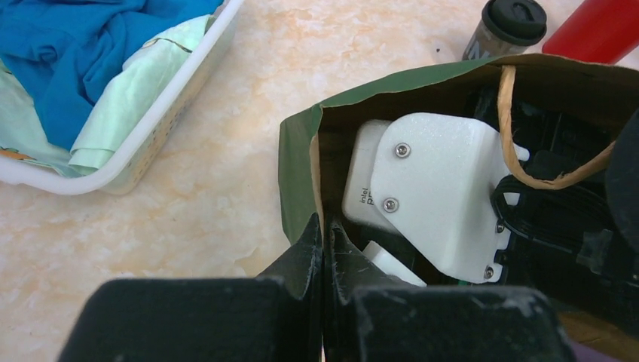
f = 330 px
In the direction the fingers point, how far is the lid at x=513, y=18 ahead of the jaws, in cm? about 35.0 cm
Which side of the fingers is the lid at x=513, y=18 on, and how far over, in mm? 244 mm to the right
